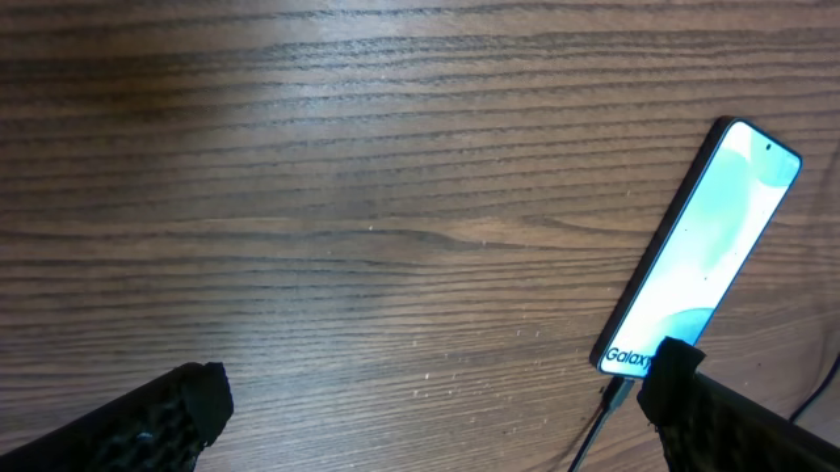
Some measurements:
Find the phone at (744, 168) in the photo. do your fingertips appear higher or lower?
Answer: Lower.
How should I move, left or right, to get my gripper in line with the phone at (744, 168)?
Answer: Right.
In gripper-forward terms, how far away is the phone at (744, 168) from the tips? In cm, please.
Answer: Approx. 15.2 cm.
